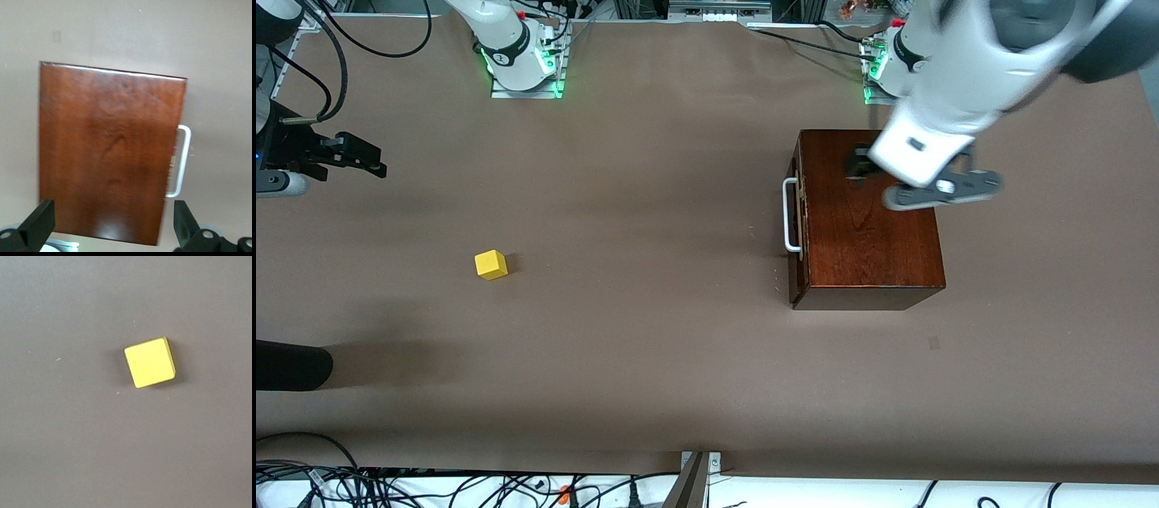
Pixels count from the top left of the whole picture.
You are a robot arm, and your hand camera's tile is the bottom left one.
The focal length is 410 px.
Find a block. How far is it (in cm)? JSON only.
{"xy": [151, 361], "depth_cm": 48.8}
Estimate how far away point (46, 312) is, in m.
0.526
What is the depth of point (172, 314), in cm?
52.2
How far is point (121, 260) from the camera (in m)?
0.508
